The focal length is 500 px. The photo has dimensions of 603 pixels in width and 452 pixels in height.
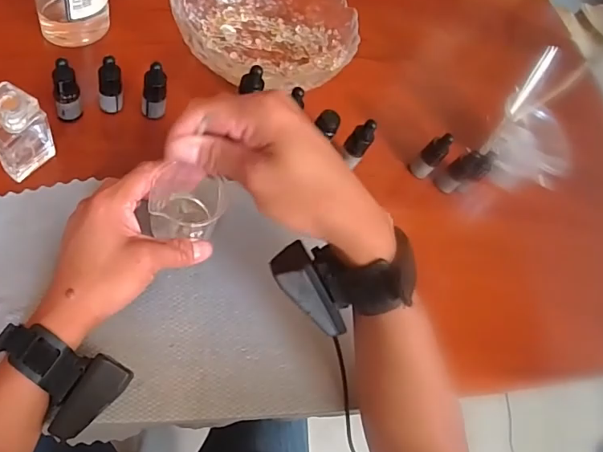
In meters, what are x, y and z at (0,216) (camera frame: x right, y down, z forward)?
(-0.253, -0.016, 0.369)

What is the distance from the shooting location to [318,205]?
29.3 centimetres

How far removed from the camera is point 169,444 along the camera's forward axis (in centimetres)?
106.3

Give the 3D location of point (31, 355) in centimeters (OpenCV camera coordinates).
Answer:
(-17.6, 8.4, 28.3)

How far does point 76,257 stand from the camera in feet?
1.062

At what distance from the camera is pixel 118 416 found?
0.344m

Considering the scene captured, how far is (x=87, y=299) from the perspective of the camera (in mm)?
307

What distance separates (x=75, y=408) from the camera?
11.93 inches

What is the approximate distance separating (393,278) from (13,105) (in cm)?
29.6

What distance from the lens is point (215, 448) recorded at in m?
0.648

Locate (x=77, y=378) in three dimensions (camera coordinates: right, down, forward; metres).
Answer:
(-0.154, 0.106, 0.306)

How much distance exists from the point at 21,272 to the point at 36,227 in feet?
0.137

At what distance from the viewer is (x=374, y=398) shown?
0.359m

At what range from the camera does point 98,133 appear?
43.4cm
